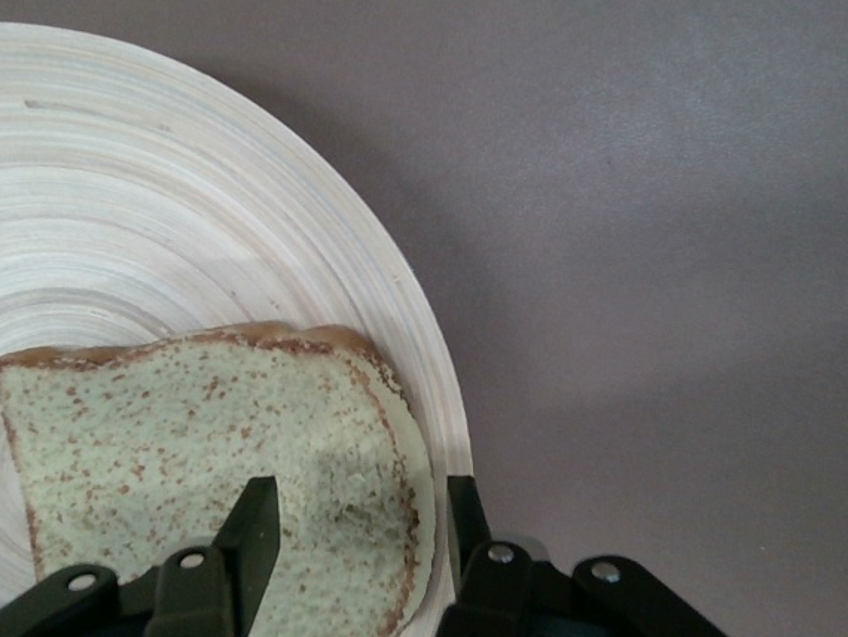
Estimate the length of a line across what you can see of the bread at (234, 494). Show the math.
Physical span ≈ 12.2 cm
Edge pixels: (28, 518), (430, 472)
Span in the image = sqrt((430 - 28)^2 + (518 - 472)^2) = 405 px
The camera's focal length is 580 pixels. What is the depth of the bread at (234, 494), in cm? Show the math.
Depth = focal length * physical span / span in the image = 580 * 12.2 / 405 = 17.5 cm
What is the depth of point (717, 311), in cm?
21.1
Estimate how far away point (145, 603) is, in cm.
10.9
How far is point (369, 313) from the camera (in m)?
0.178
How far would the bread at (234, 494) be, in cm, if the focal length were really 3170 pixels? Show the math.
Depth = focal length * physical span / span in the image = 3170 * 12.2 / 405 = 95.5 cm
